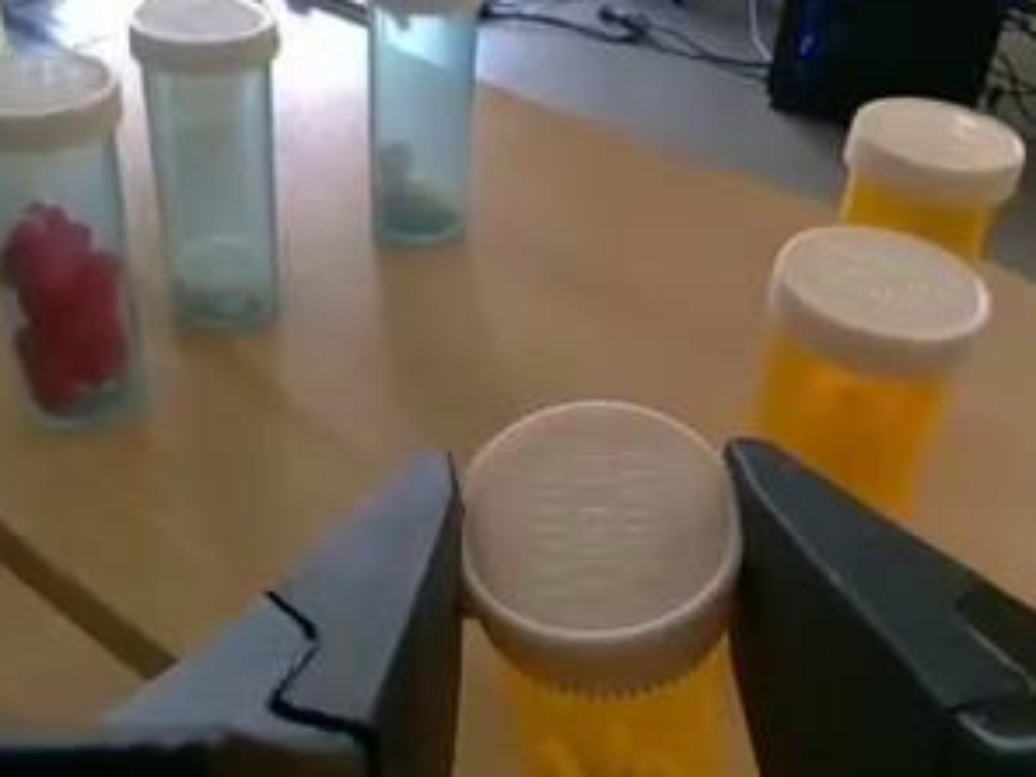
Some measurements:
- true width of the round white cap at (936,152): 2.6 cm
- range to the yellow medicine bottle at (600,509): 9.9 cm
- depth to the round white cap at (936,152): 17.4 cm
